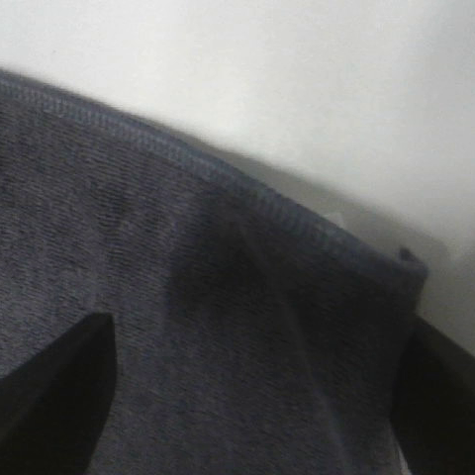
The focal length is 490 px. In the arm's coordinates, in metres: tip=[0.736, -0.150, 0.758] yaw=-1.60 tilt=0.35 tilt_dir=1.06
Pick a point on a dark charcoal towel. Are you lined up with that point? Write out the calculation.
Dark charcoal towel: at (263, 324)
Where the gripper would land: (259, 334)
Error right in the picture ≈ 0.001 m
Error up in the picture ≈ 0.003 m
Picture right, in the arm's axes = (cos(yaw), sin(yaw)) = (cos(-1.60), sin(-1.60)) = (-0.029, -1.000)
Picture up, in the arm's axes = (-sin(yaw), cos(yaw)) = (1.000, -0.029)
Move = error right × picture right + error up × picture up = 0.001 × (-0.029, -1.000) + 0.003 × (1.000, -0.029) = (0.003, -0.001) m
Goal = tip + move = (0.736, -0.150) + (0.003, -0.001) = (0.739, -0.151) m
Length of the move = √(0.003² + (-0.001)²) = 0.003 m
Lined up (within 0.02 m)? 0.003 < 0.02, so yes
